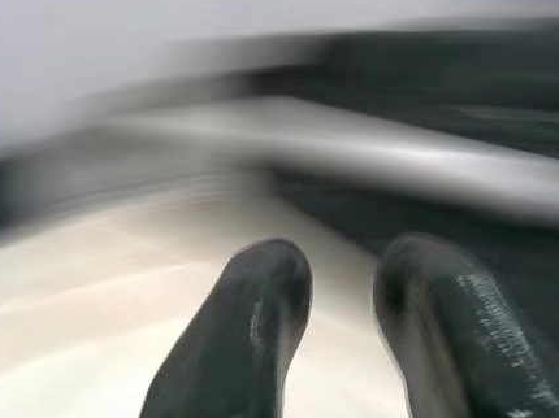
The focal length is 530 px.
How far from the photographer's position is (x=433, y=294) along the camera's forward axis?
0.229ft

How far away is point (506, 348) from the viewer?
0.060 m

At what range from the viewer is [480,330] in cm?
6.2

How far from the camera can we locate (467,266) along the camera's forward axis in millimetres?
75

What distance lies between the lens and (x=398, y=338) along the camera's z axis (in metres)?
0.085

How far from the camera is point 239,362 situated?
6.2 centimetres

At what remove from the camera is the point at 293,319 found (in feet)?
0.256

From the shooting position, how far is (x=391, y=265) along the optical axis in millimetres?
88

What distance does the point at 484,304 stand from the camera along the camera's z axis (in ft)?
0.216
